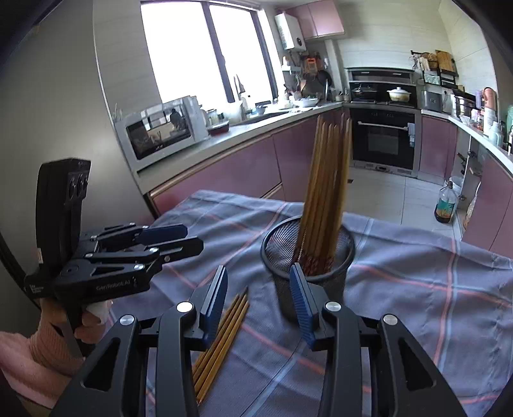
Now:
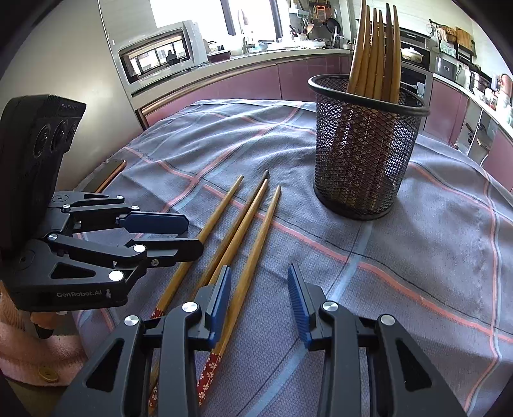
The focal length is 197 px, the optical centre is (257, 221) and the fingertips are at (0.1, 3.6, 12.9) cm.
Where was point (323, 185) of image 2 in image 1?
[283, 301]
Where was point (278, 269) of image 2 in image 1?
[246, 358]
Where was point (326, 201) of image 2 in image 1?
[284, 314]
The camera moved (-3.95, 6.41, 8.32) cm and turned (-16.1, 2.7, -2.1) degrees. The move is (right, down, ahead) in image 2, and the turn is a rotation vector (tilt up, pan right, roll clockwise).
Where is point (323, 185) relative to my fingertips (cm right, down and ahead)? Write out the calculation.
Match in image 1: (283, 301)
Lens distortion: too large to triangulate
Depth by eye ≈ 15.6 cm
Right of the camera ≈ 5.5 cm
Down from the camera ≈ -3.0 cm
From the fingertips = (right, down, depth) - fingertips = (5.5, -3.0, 15.6) - (0.1, 3.6, 12.9) = (5.4, -6.6, 2.7) cm
If I closed now, would that point be between the fingertips? no
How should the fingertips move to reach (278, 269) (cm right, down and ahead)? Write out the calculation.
Match in image 1: (246, 358)
Lens distortion: too large to triangulate
Depth by eye ≈ 13.2 cm
Right of the camera = (x - centre x) * depth / focal length = (278 - 257) * 13.2 / 197 = 1.4 cm
Down from the camera = (y - centre y) * depth / focal length = (269 - 221) * 13.2 / 197 = 3.2 cm
From the fingertips = (right, down, depth) - fingertips = (1.4, 3.2, 13.2) - (0.1, 3.6, 12.9) = (1.3, -0.4, 0.3) cm
If I closed now, would that point be between the fingertips? yes
